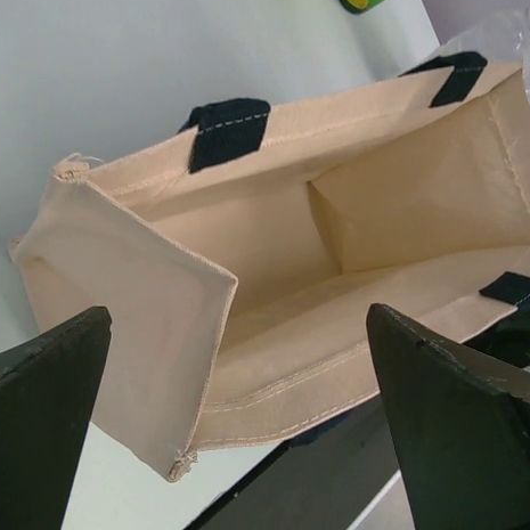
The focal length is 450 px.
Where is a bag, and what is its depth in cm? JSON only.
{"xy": [239, 245], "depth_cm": 46.7}
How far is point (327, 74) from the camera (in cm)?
57.3
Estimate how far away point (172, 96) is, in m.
0.46
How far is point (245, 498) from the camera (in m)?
0.43
